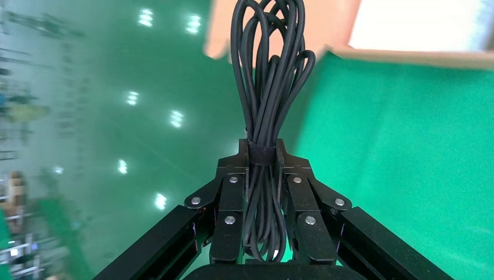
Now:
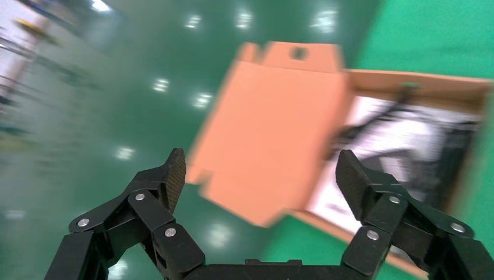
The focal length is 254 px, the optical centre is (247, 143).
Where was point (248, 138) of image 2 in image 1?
out of view
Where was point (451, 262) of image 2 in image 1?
on the gripper
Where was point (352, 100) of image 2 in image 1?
out of view
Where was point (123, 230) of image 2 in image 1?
on the gripper
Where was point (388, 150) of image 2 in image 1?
out of view
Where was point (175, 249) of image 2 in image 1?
on the gripper
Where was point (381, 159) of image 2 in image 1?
out of view
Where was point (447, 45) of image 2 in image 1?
out of view
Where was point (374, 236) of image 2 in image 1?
on the gripper
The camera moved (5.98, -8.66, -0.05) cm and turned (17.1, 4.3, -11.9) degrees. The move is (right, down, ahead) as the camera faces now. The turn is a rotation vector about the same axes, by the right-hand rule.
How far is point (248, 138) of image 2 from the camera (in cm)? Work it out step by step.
Match in image 1: out of view, so can't triangulate
Estimated depth: about 43.2 cm
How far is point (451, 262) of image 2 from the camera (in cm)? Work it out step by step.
Match in image 1: it moves with the camera, so can't triangulate
Estimated depth: about 8.6 cm
